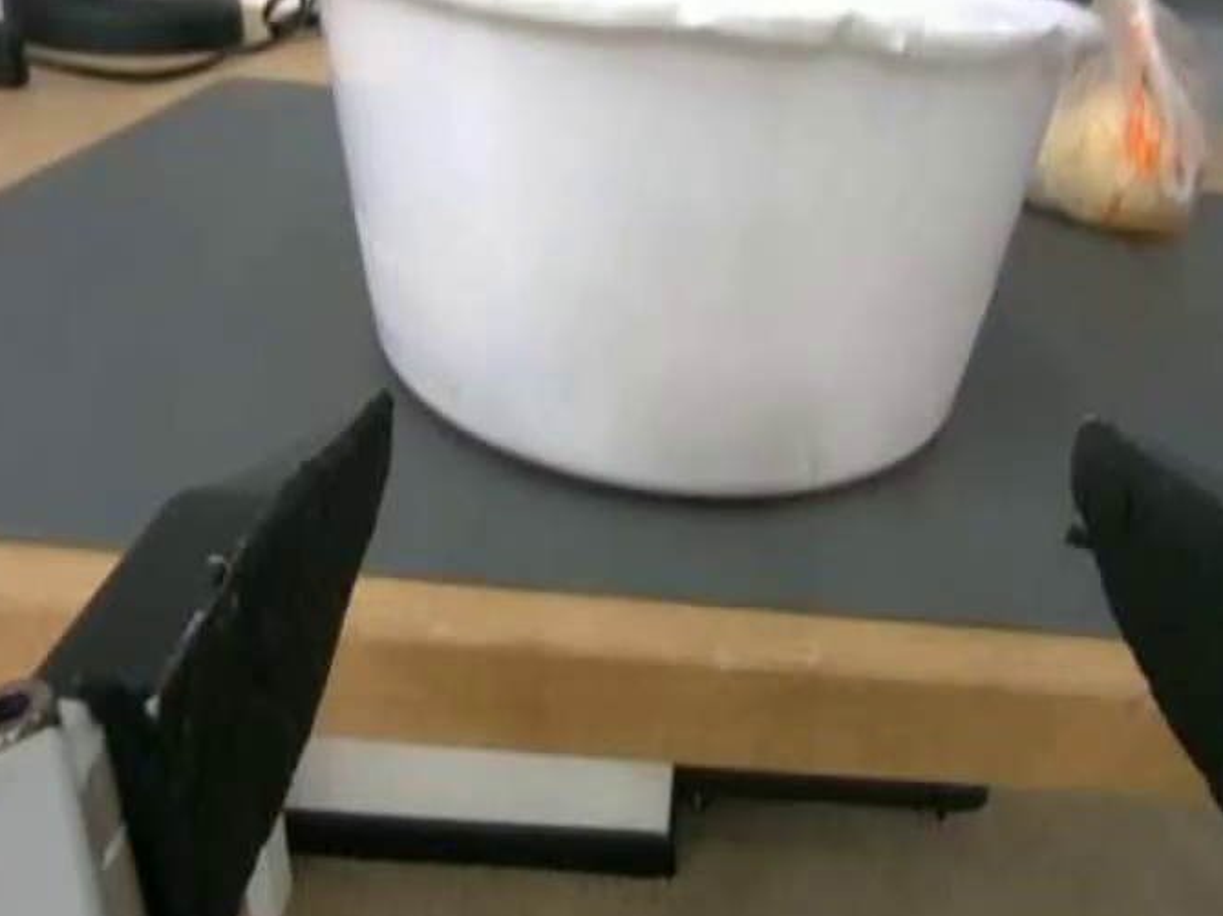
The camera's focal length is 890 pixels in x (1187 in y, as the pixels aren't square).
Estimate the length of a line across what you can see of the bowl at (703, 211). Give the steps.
Physical size ≈ 17.0 cm
Edge pixels: (350, 191), (1011, 230)
Size in the image = √((1011 - 350)² + (230 - 191)²) = 662 px
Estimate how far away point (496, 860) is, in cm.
112.1
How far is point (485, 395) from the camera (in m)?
0.221
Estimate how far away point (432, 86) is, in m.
0.189
